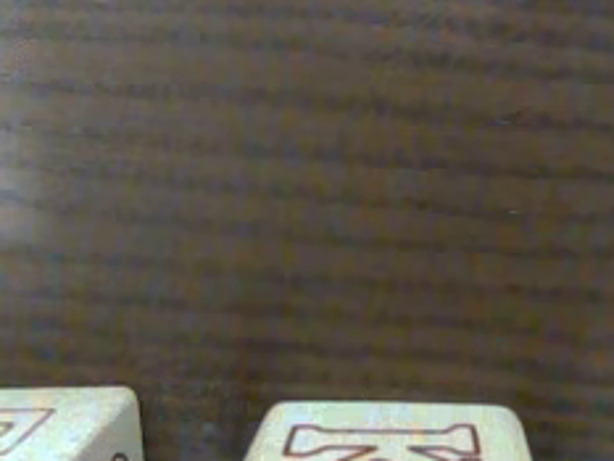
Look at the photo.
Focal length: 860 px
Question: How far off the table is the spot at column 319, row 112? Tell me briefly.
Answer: It's 0.0cm up.

